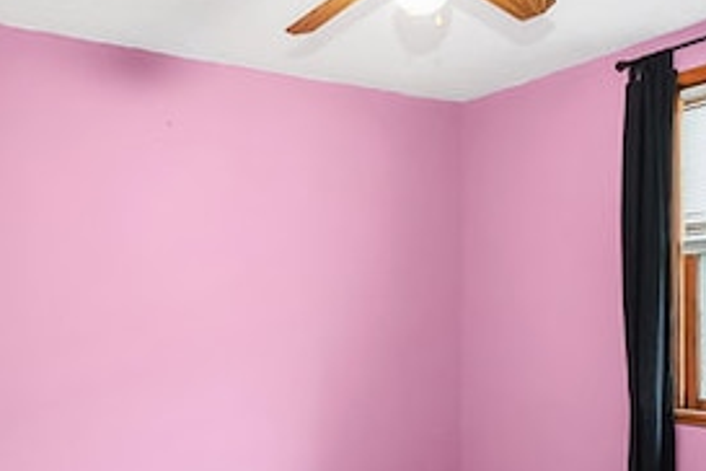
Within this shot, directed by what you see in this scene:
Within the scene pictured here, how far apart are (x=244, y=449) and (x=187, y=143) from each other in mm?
1679

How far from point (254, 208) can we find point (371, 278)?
886mm

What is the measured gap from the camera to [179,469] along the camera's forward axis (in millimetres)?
3405

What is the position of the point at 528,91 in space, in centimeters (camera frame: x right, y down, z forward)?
(97, -81, 450)

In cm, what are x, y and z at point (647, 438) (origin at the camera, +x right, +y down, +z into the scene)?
(137, 100, 356)

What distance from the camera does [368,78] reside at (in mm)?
4296

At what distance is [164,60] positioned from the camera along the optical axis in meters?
3.64

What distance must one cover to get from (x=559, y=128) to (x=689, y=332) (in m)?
1.32

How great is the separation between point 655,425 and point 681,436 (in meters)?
0.15

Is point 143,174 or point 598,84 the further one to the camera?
point 598,84

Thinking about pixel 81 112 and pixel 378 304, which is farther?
pixel 378 304

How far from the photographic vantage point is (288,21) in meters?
3.41

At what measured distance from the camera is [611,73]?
4.10 m

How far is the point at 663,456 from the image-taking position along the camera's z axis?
3.52 metres

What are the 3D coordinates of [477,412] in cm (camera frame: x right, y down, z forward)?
(75, 115, 453)

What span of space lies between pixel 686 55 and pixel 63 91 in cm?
299

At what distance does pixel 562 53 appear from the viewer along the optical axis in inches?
160

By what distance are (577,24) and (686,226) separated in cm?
110

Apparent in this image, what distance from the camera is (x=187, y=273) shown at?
3.58 meters

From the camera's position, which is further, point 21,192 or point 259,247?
point 259,247

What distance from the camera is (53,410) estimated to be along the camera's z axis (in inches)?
120
